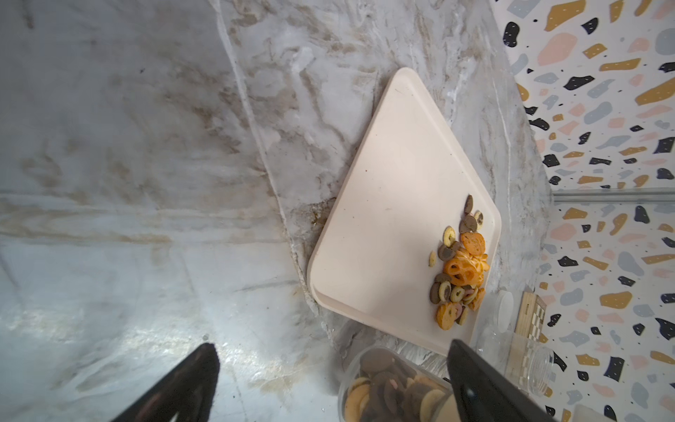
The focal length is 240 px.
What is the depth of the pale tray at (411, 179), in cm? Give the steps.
Physical span ~ 27.4 cm
Edges: (378, 328), (456, 140)
Span in pixels = sqrt((456 - 378)**2 + (328 - 140)**2) = 204 px
Distance = focal length * physical span / span in pixels = 240 * 27.4 / 204 = 32.2 cm
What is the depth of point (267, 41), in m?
0.188
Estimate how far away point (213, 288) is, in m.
0.179
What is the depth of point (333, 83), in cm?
22.7
